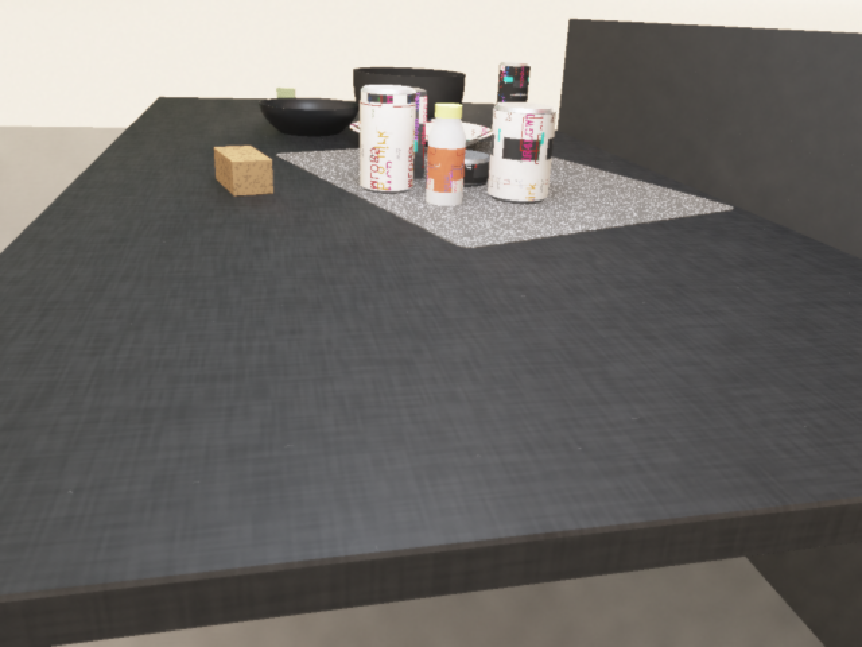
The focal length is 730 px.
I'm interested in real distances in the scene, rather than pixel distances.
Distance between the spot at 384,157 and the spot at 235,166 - 174 millimeters
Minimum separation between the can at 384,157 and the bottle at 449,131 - 35 millimeters
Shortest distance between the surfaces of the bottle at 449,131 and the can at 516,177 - 40 millimeters
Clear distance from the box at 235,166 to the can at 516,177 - 260 millimeters
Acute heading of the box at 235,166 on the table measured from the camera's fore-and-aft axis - 28°
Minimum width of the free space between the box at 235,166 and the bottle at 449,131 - 183 millimeters
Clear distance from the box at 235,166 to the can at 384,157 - 108 millimeters
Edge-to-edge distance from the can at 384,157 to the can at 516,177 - 94 millimeters
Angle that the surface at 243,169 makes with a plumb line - 0°
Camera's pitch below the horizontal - 23°
